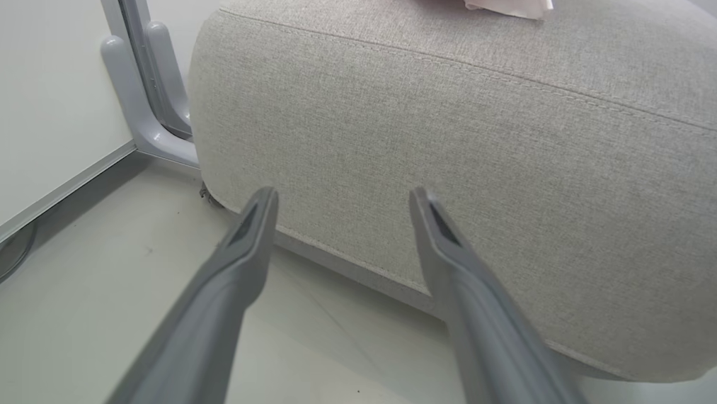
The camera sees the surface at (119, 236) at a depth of 524 mm.
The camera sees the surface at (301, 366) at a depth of 416 mm.
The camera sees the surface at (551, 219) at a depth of 248 mm.
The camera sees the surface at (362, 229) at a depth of 337 mm.
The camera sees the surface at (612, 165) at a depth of 218 mm.
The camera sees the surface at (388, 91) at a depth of 256 mm.
